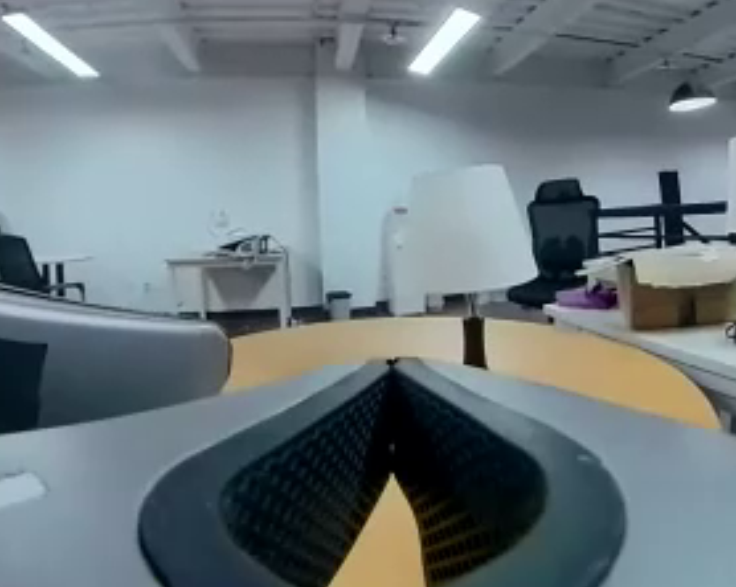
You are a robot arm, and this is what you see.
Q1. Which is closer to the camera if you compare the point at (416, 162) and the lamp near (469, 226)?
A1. The lamp near (469, 226)

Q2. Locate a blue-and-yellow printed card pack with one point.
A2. Can't see any blue-and-yellow printed card pack

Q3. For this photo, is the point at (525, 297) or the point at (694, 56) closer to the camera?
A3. The point at (525, 297)

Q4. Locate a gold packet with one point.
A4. No gold packet in this image

